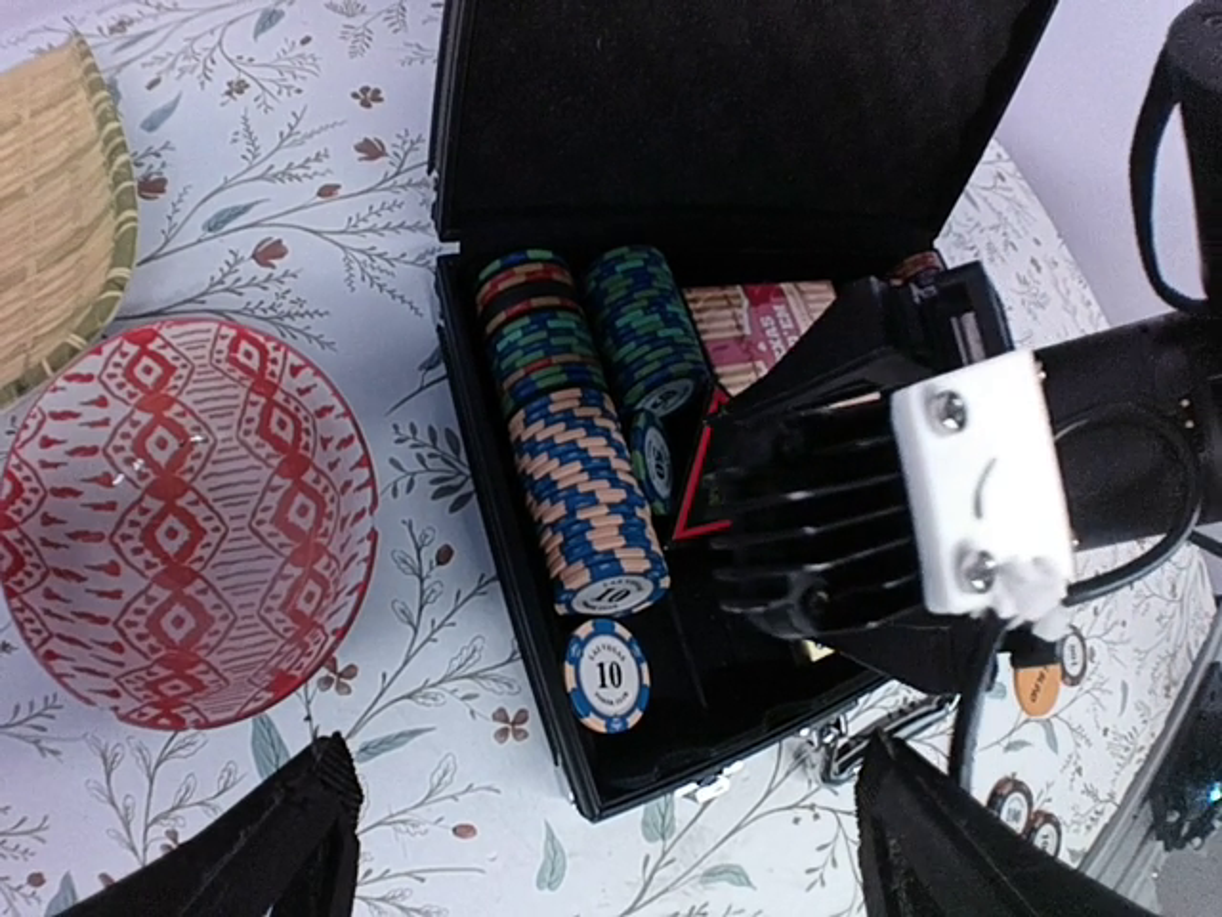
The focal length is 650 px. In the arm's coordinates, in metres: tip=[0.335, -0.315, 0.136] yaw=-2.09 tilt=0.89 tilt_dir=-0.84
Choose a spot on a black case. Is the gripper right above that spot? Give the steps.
Black case: at (760, 138)
Where the gripper would land: (474, 733)
Gap right in the image ≈ 0.092 m
Gap up in the image ≈ 0.234 m
Image right, in the arm's axes = (cos(yaw), sin(yaw)) = (cos(-2.09), sin(-2.09)) = (-0.496, -0.868)
Image up, in the arm's axes = (-sin(yaw), cos(yaw)) = (0.868, -0.496)
Move = gap right × image right + gap up × image up = 0.092 × (-0.496, -0.868) + 0.234 × (0.868, -0.496) = (0.157, -0.196) m
Goal = tip + move = (0.335, -0.315) + (0.157, -0.196) = (0.492, -0.511) m
Length of the move = √(0.157² + (-0.196)²) = 0.251 m
Lined up (within 0.02 m)? 0.251 ≥ 0.02, so no
